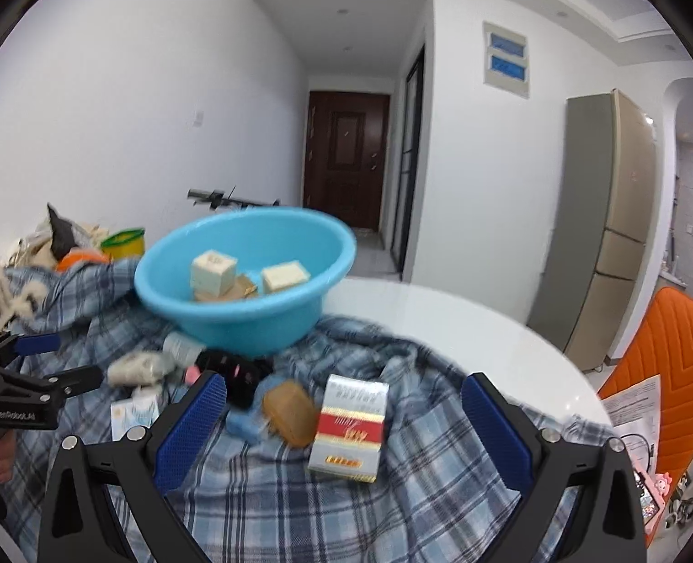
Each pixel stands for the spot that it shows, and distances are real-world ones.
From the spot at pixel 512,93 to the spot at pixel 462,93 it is 35.0 centimetres.
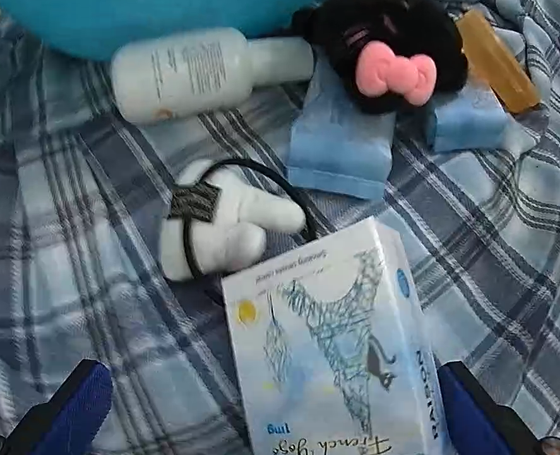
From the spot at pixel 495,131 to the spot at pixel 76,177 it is 19.7 centimetres.
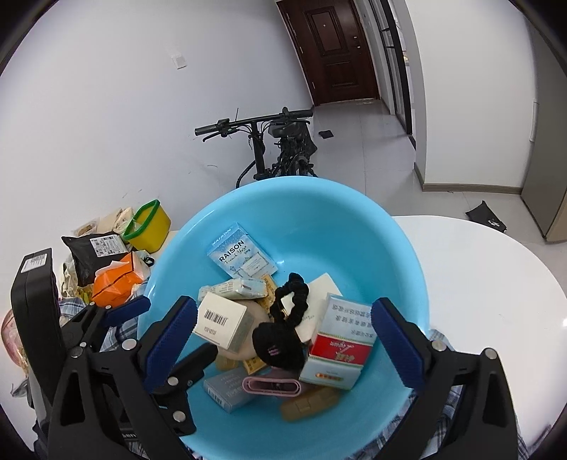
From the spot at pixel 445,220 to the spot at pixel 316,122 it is 304.1 centimetres.
